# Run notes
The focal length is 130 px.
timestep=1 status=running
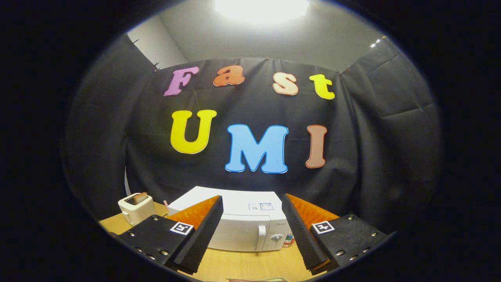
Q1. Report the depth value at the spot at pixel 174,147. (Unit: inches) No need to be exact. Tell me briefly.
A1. The spot at pixel 174,147 sits 27 inches from the camera.

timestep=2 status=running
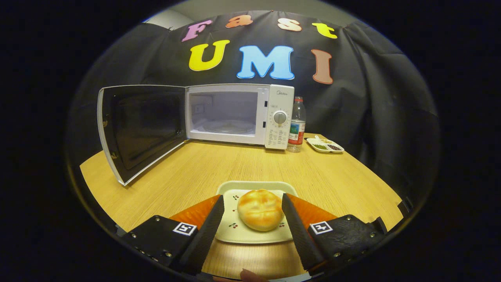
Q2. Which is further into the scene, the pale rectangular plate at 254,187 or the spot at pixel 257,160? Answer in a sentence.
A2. Of the pale rectangular plate at 254,187 and the spot at pixel 257,160, the one farther from the camera is the spot at pixel 257,160.

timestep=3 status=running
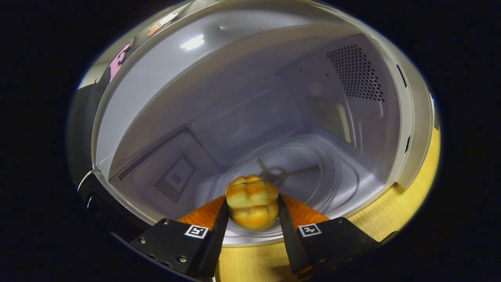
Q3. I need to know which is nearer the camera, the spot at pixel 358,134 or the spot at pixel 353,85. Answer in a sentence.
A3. Of the spot at pixel 358,134 and the spot at pixel 353,85, the camera is closer to the spot at pixel 353,85.

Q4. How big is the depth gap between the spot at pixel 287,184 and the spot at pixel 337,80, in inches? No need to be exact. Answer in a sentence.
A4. The range offset of the spot at pixel 287,184 beyond the spot at pixel 337,80 is 3 inches.

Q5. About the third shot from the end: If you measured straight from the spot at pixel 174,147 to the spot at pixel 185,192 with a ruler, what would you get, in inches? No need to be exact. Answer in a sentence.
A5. Measured point to point, the spot at pixel 174,147 and the spot at pixel 185,192 are 13 inches apart.

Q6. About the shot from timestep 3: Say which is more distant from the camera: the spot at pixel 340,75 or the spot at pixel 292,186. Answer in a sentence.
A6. Out of the spot at pixel 340,75 and the spot at pixel 292,186, the one further from the camera is the spot at pixel 292,186.

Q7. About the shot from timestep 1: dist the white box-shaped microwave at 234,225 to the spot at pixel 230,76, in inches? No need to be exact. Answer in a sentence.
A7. A straight line from the white box-shaped microwave at 234,225 to the spot at pixel 230,76 would be 39 inches long.

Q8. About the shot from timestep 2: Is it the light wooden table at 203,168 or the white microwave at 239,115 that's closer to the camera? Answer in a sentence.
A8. Of the light wooden table at 203,168 and the white microwave at 239,115, the lower depth value goes to the light wooden table.

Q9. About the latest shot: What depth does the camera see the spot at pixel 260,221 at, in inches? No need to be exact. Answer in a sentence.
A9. By my estimate, the spot at pixel 260,221 is 4 inches from the camera.

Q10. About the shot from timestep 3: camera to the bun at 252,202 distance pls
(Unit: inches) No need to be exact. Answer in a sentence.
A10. The camera is separated from the bun at 252,202 by 4 inches.

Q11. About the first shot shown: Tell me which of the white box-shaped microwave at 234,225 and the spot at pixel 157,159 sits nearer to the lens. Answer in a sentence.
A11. Of the white box-shaped microwave at 234,225 and the spot at pixel 157,159, the camera is closer to the white box-shaped microwave at 234,225.

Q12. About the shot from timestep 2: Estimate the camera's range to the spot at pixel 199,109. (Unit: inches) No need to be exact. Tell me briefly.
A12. The spot at pixel 199,109 sits 21 inches from the camera.

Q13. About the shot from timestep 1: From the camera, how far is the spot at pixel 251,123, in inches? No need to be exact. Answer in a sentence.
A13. The camera sees the spot at pixel 251,123 at a depth of 28 inches.

